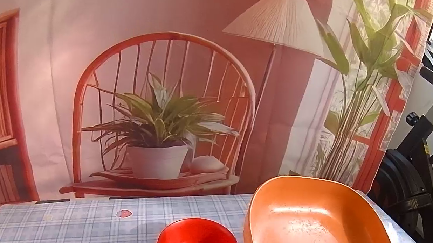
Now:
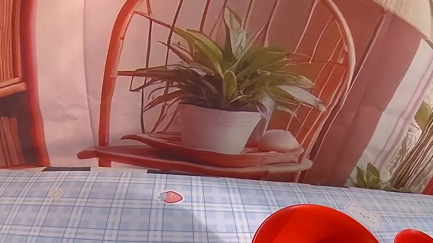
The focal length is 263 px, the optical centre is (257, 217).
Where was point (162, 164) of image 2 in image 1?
[121, 192]
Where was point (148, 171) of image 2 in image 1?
[110, 198]
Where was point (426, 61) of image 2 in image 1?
[324, 76]
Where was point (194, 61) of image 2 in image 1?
[133, 115]
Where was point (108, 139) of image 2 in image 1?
[80, 177]
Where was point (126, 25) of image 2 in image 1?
[83, 94]
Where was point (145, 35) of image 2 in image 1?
[97, 101]
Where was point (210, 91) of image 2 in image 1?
[147, 135]
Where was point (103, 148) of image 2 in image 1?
[77, 184]
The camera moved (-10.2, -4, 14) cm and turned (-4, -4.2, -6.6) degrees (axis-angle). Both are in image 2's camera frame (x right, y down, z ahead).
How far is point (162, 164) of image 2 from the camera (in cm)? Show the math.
Match in image 1: (121, 192)
Lens distortion: too large to triangulate
Depth ≈ 45.1 cm
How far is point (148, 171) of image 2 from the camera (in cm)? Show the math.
Match in image 1: (110, 198)
Lens distortion: too large to triangulate
Depth ≈ 45.1 cm
